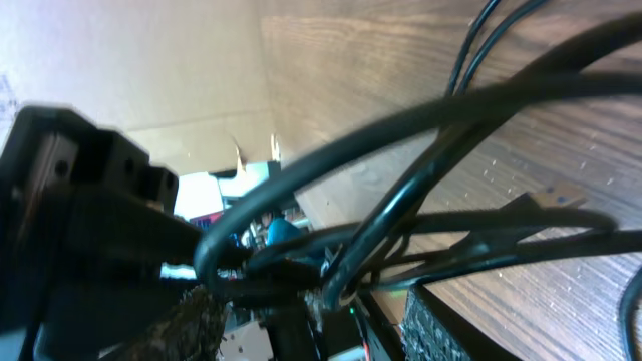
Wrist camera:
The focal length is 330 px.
Between the point at (262, 117) and the point at (171, 57), the one lying at greater depth is the point at (262, 117).
In this image, the point at (200, 81) is behind the point at (420, 301) by roughly 708 mm.
The range from the camera to the point at (164, 29) is 717 mm.
The z-distance from the camera to the point at (278, 267) is 107 mm.
In camera coordinates, the point at (184, 170) has a depth of 894 mm.
The distance from the point at (171, 57) to the point at (262, 117) is 260 mm.
